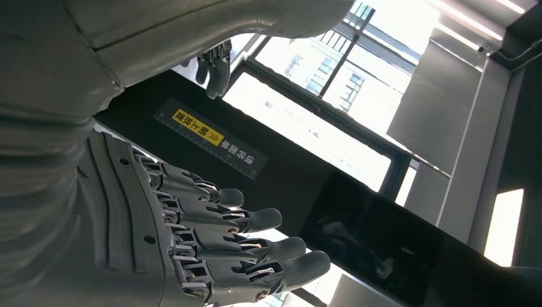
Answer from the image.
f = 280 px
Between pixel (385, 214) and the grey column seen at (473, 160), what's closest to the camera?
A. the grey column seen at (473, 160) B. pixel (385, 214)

B

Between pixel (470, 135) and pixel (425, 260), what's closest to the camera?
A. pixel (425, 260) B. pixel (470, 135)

A

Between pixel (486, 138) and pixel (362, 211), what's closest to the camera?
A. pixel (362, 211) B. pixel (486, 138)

A

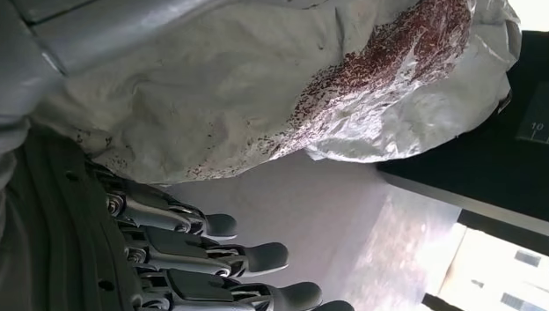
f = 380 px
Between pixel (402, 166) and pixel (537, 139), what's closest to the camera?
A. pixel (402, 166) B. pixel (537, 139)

B

